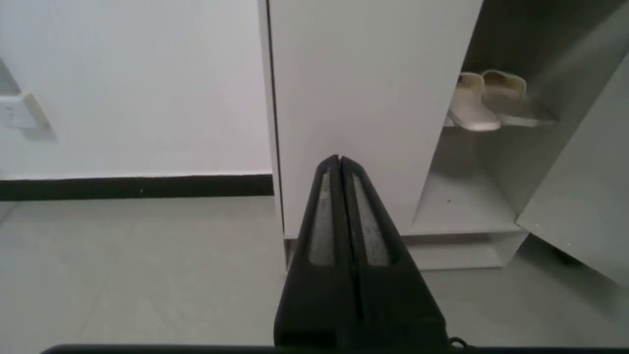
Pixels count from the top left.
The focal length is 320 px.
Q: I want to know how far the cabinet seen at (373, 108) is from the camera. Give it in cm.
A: 43.9 cm
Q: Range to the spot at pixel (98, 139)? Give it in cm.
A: 76.7 cm
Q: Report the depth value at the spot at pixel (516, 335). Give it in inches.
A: 24.9 in
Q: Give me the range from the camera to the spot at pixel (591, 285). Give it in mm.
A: 709 mm
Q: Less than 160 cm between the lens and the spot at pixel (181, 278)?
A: yes
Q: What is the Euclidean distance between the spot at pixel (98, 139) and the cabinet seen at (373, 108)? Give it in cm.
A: 67.7 cm
